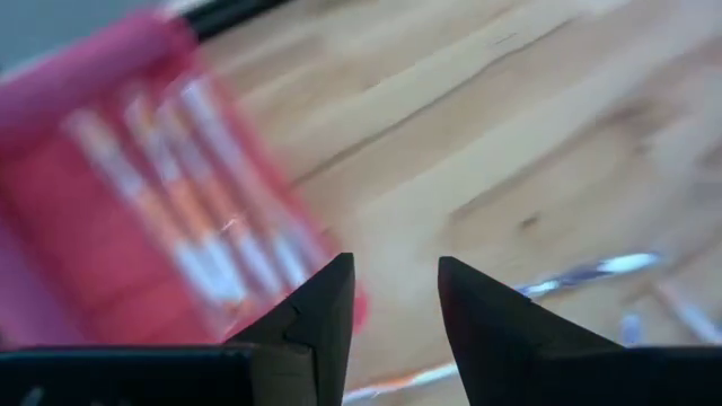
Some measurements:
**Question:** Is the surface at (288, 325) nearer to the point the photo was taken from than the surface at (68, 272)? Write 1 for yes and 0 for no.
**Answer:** 1

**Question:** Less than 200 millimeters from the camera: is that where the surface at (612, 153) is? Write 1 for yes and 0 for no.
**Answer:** 0

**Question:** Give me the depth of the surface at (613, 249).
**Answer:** 356 millimeters.

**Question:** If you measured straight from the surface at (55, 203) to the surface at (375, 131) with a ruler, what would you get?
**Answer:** 257 millimeters.

